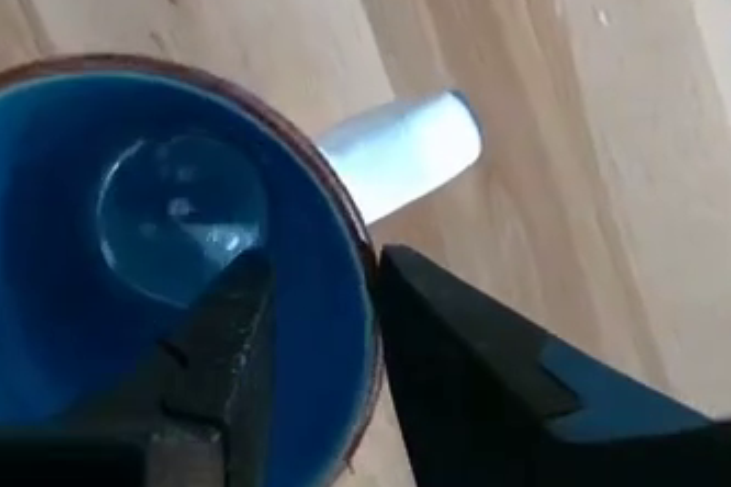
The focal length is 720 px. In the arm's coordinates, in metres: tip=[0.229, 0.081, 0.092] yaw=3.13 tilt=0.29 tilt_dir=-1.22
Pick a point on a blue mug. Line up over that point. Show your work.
Blue mug: pixel (51, 286)
Going straight down, the gripper lands at: (344, 186)
Error right in the picture ≈ -0.058 m
Error up in the picture ≈ -0.012 m
Picture right, in the arm's axes = (cos(yaw), sin(yaw)) = (cos(3.13), sin(3.13)) = (-1.000, 0.012)
Picture up, in the arm's axes = (-sin(yaw), cos(yaw)) = (-0.012, -1.000)
Move = error right · picture right + error up · picture up = -0.058 · (-1.000, 0.012) + (-0.012) · (-0.012, -1.000) = (0.058, 0.011) m
New position = tip + move = (0.229, 0.081) + (0.058, 0.011) = (0.287, 0.092) m
Distance to move = √(0.058² + 0.011²) = 0.059 m
Already lined up (within 0.02 m)? 0.059 ≥ 0.02, so no
